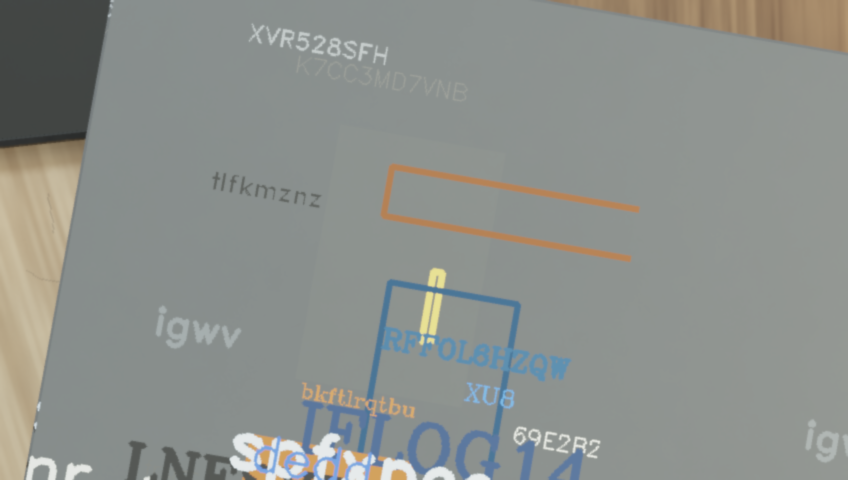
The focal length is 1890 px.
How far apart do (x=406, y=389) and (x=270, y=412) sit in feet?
0.11

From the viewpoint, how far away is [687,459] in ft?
1.44

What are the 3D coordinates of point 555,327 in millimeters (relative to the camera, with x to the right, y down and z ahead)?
(31, 20, 440)

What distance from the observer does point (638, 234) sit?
44.1cm

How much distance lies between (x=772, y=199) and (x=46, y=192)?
212 millimetres

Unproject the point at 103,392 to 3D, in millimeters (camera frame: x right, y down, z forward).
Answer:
(-75, 36, 440)

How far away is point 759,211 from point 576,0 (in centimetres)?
12.1

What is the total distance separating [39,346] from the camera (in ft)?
1.75

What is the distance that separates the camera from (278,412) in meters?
0.44

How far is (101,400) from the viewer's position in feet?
1.44

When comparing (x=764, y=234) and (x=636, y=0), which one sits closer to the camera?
(x=764, y=234)

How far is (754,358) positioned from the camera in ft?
1.44

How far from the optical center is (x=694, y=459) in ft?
1.44

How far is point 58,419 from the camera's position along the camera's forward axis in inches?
17.30

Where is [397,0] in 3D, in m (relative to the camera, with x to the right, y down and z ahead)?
(-0.006, -0.056, 0.443)

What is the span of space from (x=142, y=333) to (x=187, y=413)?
21mm

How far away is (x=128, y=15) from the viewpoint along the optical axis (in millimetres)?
443

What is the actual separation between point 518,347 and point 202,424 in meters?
0.08

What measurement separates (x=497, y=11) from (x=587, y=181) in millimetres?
45

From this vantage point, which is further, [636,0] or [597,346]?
[636,0]
